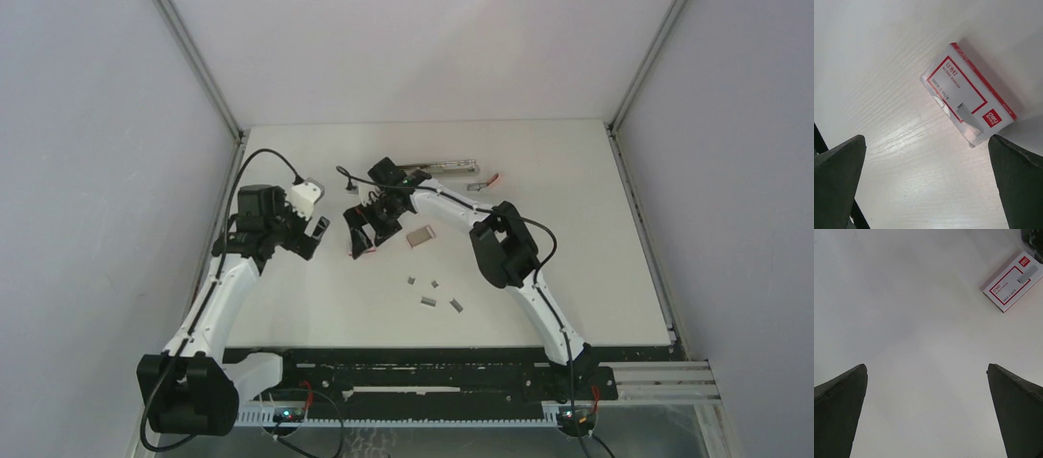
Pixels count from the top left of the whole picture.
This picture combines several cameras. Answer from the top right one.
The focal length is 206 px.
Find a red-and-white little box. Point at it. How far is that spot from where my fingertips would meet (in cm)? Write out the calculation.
Where the fingertips would meet: at (926, 138), depth ≈ 14.9 cm
Red-and-white little box: at (968, 100), depth ≈ 14.6 cm
Ahead = object depth - fingertip depth = 14.6 - 14.9 = -0.3 cm
Right of the fingertips ≈ 3.0 cm
Down from the fingertips ≈ -2.7 cm
Total distance = √(ahead² + right² + down²) = √((-0.3)² + 3.0² + (-2.7)²) = 4.0 cm
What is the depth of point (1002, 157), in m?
0.12
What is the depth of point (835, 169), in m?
0.10
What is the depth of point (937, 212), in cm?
21.7
